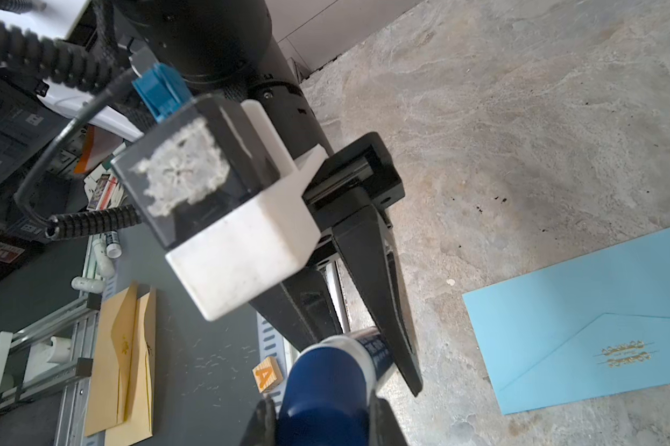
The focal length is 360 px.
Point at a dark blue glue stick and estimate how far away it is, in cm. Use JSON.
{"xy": [338, 373], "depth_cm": 9.4}
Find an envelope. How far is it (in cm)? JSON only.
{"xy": [661, 310], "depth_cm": 30.6}
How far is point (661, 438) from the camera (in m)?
0.28
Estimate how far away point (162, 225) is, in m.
0.09
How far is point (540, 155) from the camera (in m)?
0.40
